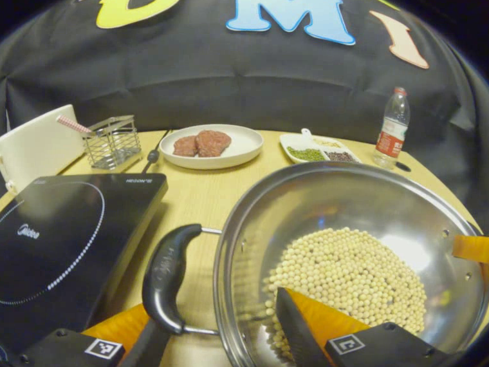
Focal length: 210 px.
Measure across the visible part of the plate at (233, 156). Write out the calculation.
Real size ≈ 22.4 cm
Opposite edges: (159, 146), (262, 146)
Apparent size = 262 - 159 = 103 px
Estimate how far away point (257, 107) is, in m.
0.511
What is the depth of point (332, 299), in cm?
15.2
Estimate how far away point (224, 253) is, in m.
0.127
